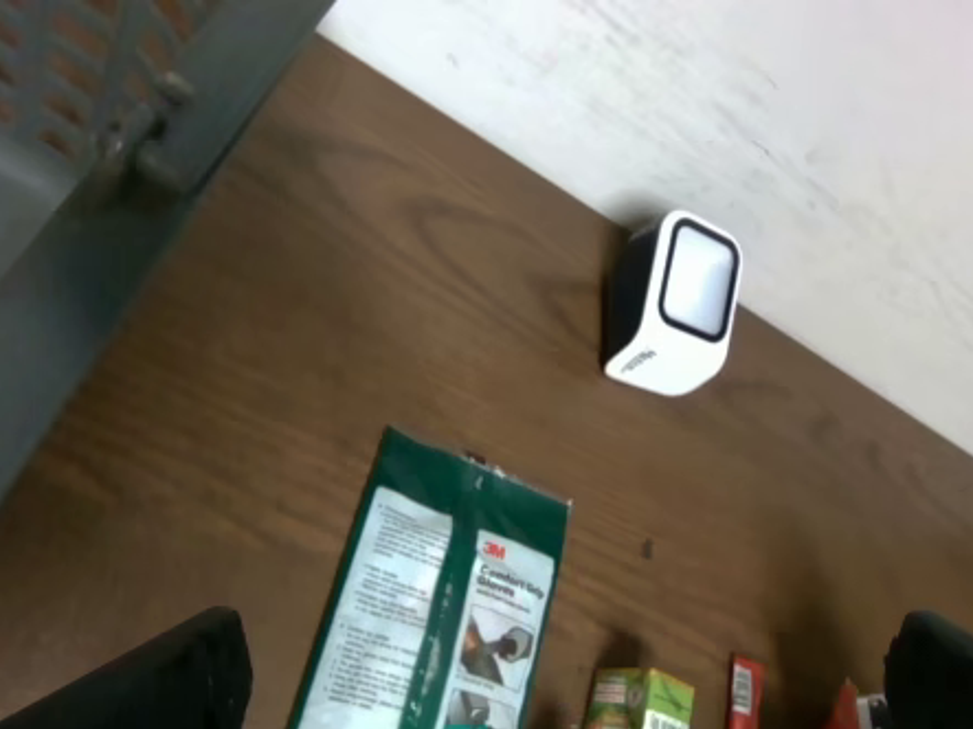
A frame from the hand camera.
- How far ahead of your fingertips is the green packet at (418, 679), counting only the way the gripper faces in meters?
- About 0.210 m along the axis.
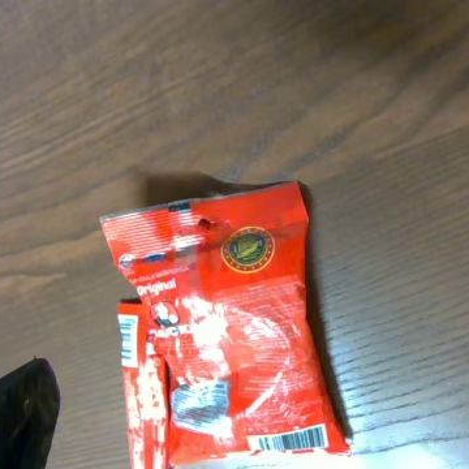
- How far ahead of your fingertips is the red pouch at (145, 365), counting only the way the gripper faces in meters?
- About 0.138 m along the axis.
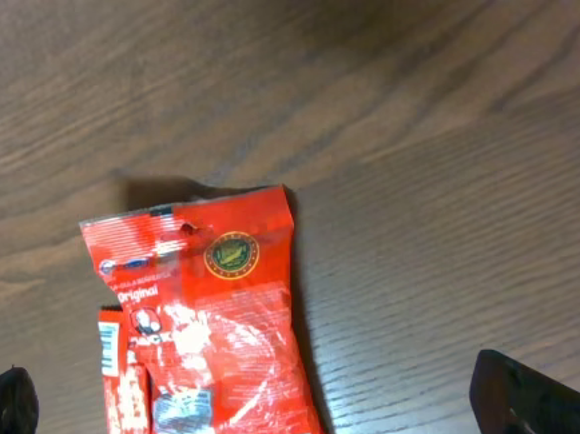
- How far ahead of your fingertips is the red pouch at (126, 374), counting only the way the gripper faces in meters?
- About 0.138 m along the axis.
